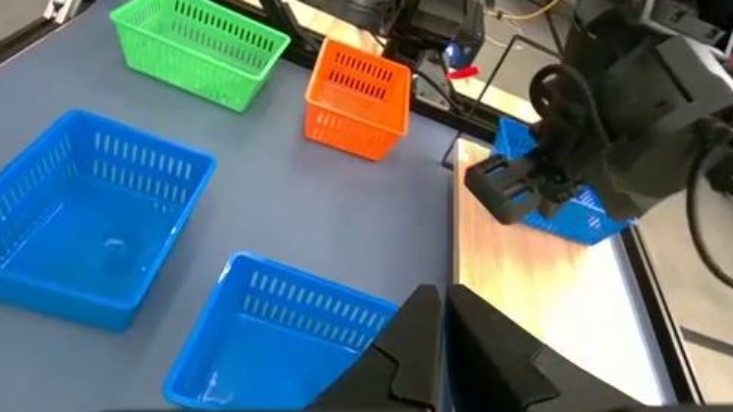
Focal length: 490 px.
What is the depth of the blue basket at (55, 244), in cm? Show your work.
Actual span ≈ 14.8 cm
Edges: (16, 304), (117, 123)
Apparent span = √((117 − 16)² + (304 − 123)²) = 207 px
Depth = focal length × actual span / apparent span = 490 × 14.8 / 207 = 35.0 cm
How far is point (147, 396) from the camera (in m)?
0.30
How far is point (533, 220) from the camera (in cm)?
51.9
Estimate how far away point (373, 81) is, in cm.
62.7
